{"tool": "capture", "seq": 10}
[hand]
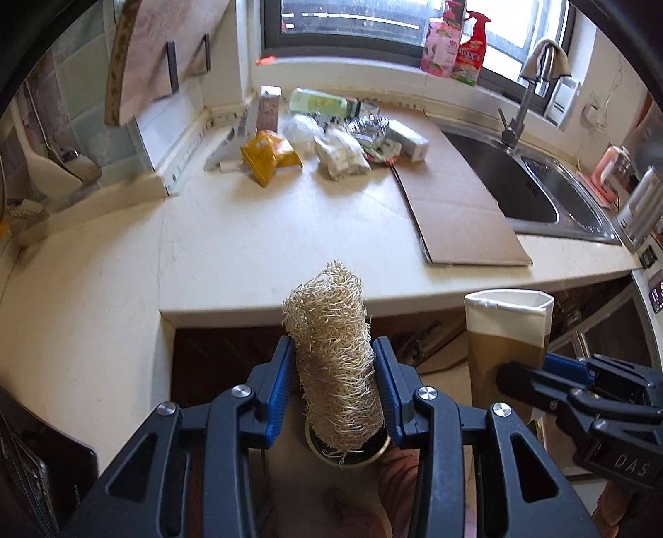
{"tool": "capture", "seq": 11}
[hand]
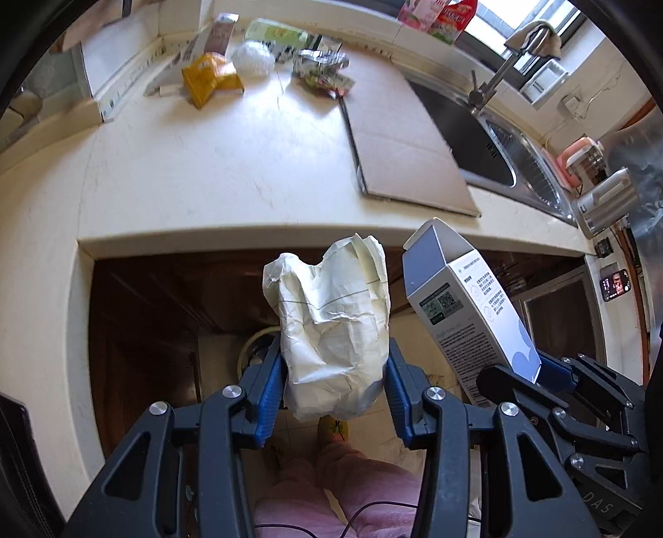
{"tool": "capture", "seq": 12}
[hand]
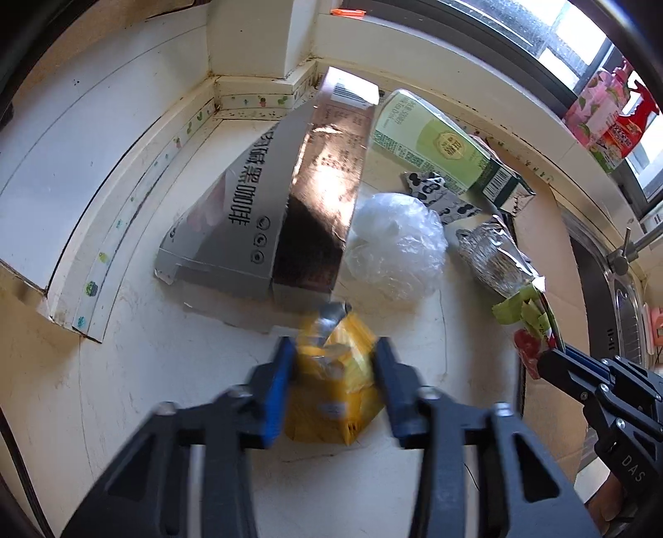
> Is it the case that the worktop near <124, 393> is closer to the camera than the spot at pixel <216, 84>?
yes
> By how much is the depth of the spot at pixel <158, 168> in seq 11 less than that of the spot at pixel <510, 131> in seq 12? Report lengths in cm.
8.7 centimetres
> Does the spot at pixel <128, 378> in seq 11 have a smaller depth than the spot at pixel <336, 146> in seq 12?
no
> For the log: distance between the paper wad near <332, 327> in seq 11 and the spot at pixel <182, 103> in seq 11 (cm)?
32.9 centimetres
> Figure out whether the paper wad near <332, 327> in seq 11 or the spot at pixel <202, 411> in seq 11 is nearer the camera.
the spot at pixel <202, 411> in seq 11
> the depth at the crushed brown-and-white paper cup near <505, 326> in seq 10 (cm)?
11.2 centimetres
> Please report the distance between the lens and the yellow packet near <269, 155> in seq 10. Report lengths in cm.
29.2 centimetres
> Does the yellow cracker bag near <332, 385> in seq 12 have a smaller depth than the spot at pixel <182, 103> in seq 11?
yes
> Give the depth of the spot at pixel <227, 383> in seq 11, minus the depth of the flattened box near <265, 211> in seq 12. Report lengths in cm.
66.6 centimetres
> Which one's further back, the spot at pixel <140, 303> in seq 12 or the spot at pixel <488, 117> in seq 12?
the spot at pixel <488, 117> in seq 12
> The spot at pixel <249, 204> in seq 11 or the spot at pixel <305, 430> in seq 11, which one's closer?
the spot at pixel <249, 204> in seq 11
